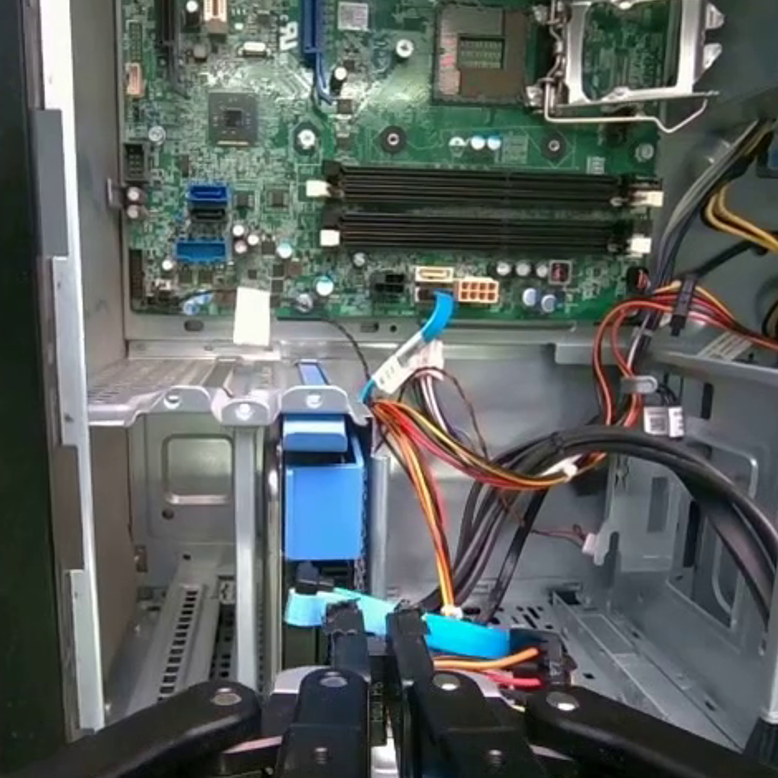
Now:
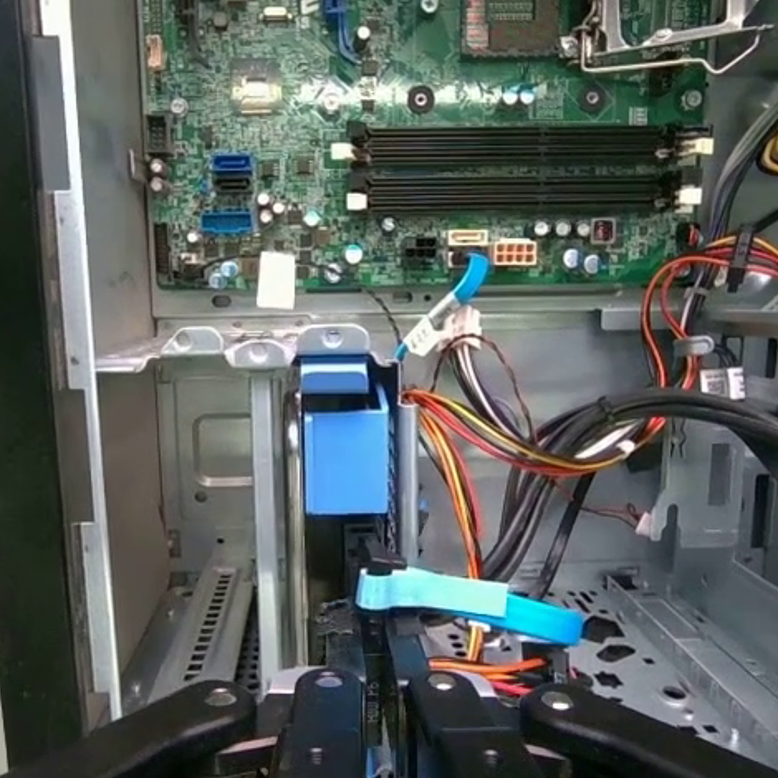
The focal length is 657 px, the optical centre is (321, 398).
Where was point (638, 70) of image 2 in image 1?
[596, 123]
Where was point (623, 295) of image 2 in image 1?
[576, 331]
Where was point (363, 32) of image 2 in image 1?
[340, 72]
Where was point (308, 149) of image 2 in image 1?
[283, 182]
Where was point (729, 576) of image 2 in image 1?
[663, 597]
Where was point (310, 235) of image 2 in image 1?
[282, 266]
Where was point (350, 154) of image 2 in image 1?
[324, 192]
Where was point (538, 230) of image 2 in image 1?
[500, 270]
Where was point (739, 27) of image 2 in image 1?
[689, 92]
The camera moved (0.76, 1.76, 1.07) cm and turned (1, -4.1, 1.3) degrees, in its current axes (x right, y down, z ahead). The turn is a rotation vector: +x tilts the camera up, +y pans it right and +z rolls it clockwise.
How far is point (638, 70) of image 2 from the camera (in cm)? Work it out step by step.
Same point in image 1: (596, 123)
Lens distortion: small
With the camera's turn undone = (596, 123) rotated by (-1, 4.1, -1.3) degrees = (644, 121)
Shift in y = 121 − 70 = 51 px
Pixels from centre = 121 − 398 = -277 px
Depth = (focal length × move down − pixels from centre × move ahead) ÷ shift = (657 × 1.76 − (-277) × 1.07) ÷ 51 = (1156.32 − (-296.39)) ÷ 51 = 1452.71 ÷ 51 = 28.5 cm
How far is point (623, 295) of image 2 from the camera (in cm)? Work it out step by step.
Same point in image 1: (576, 331)
Lens distortion: small
With the camera's turn undone = (576, 331) rotated by (-1, 4.1, -1.3) degrees = (630, 334)
Shift in y = 334 − 295 = 39 px
Pixels from centre = 334 − 398 = -64 px
Depth = (focal length × move down − pixels from centre × move ahead) ÷ shift = (657 × 1.76 − (-64) × 1.07) ÷ 39 = (1156.32 − (-68.48)) ÷ 39 = 1224.8 ÷ 39 = 31.4 cm
